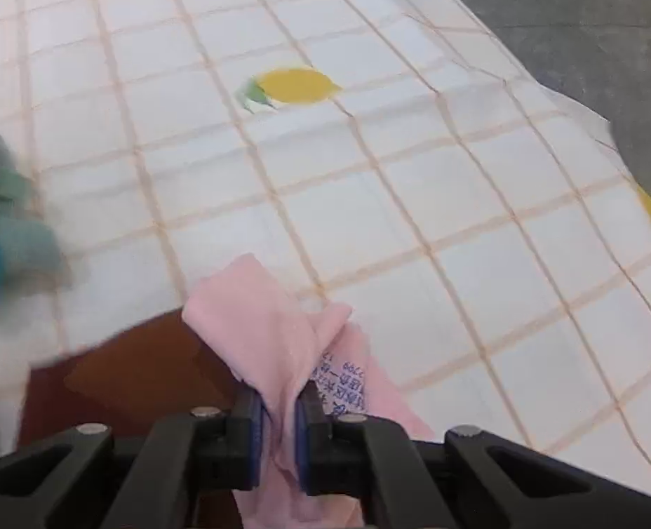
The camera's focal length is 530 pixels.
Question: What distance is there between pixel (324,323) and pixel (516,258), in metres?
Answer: ~0.102 m

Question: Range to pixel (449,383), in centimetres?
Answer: ~18.4 cm

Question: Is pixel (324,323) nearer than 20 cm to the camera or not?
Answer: yes

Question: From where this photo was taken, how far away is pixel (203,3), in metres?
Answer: ~0.275 m

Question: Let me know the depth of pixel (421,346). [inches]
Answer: ~7.4 in

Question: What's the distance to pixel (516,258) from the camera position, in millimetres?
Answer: ~214 mm

